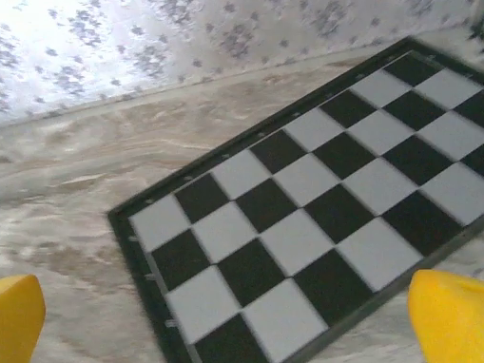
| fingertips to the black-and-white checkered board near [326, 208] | 21 cm. |
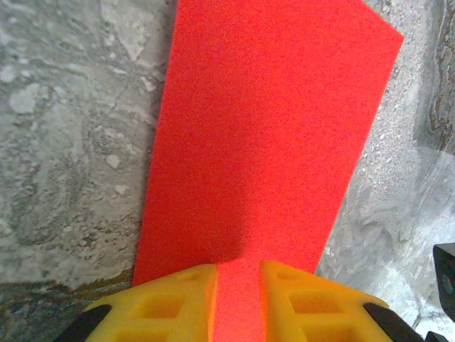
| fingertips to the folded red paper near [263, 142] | 5 cm. |
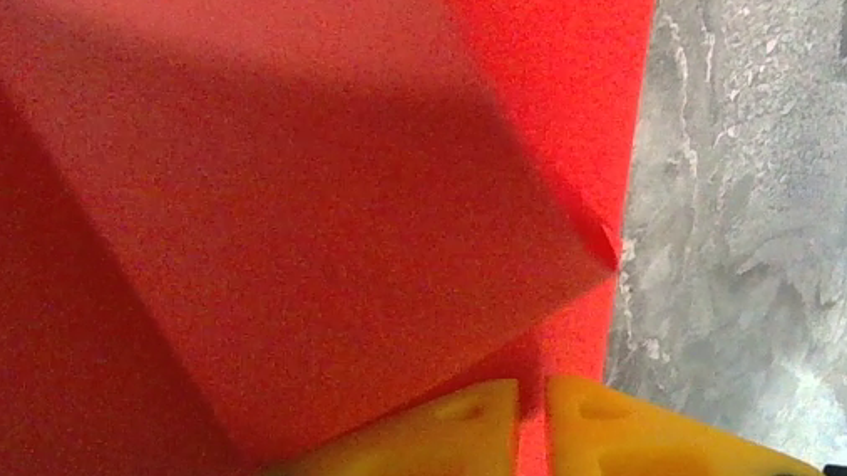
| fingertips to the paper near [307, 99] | 6 cm. |
